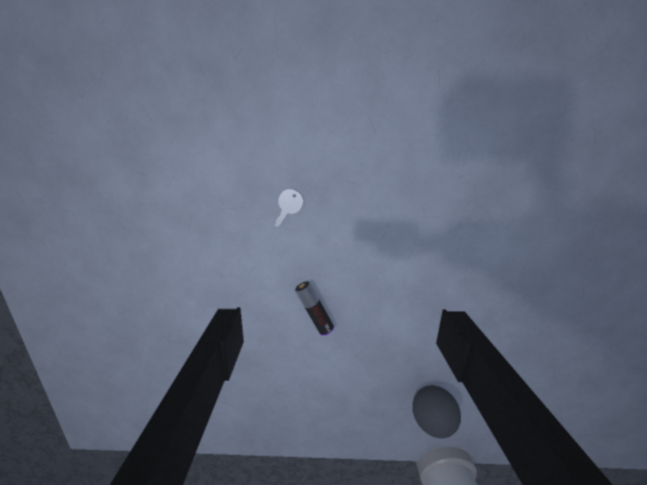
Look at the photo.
(1) Which has more distance from the camera: the spot at 356,433 or the ball at 436,411?
Solution: the spot at 356,433
(2) Please tell me the depth of the battery at 314,307 as seen from the camera.
Solution: ~32.7 centimeters
(3) Between the key at 289,204 and the spot at 219,428, which is at greater depth?
Solution: the spot at 219,428
(4) At what distance from the camera does the spot at 186,164 appear?
Solution: ~28.8 centimeters
(5) What distance separates the spot at 94,100 from the camera?
Solution: ~26.7 centimeters
